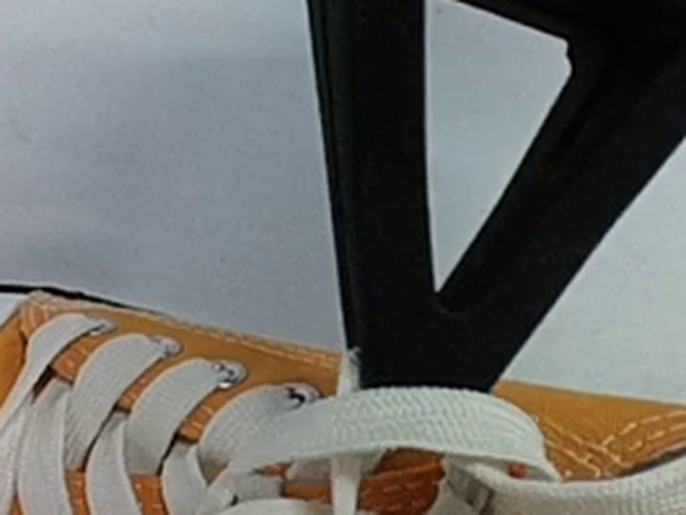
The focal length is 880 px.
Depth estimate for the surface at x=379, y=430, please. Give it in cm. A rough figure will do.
11

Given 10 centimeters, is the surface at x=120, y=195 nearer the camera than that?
no

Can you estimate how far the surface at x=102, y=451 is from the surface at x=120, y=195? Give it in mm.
121

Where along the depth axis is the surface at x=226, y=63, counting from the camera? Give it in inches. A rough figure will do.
12

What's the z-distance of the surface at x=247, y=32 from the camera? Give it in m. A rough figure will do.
0.30

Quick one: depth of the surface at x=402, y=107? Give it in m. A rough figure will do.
0.10

